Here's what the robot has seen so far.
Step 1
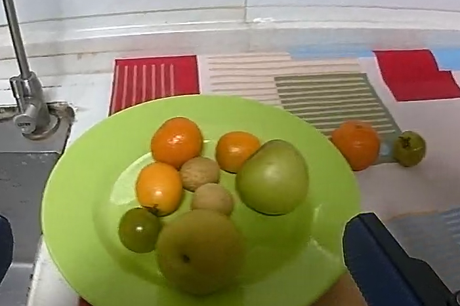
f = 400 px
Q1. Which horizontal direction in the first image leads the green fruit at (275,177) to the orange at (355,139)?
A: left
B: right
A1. B

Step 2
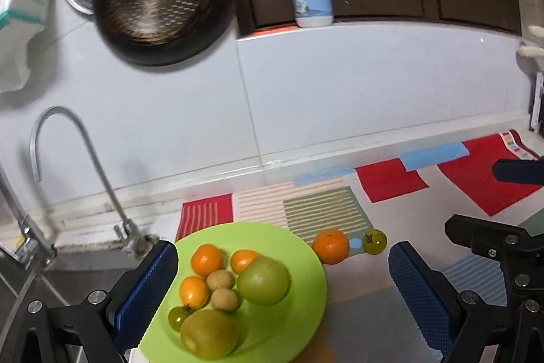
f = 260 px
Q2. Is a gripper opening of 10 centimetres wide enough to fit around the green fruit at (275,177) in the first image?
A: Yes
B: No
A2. A

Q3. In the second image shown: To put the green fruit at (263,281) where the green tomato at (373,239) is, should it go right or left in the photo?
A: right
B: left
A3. A

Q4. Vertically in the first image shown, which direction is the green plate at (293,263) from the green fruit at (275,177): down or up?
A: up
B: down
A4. B

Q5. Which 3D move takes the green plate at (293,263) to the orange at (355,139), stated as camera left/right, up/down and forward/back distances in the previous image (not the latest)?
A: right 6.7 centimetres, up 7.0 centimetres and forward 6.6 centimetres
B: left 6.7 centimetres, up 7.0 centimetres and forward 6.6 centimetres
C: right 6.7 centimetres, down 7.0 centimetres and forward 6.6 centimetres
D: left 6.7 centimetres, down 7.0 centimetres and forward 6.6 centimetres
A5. A

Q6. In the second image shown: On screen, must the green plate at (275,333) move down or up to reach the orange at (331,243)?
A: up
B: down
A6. A

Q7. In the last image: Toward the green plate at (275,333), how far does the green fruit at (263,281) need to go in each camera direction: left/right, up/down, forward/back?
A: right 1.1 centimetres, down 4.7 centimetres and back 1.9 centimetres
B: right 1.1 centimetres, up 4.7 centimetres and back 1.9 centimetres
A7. A

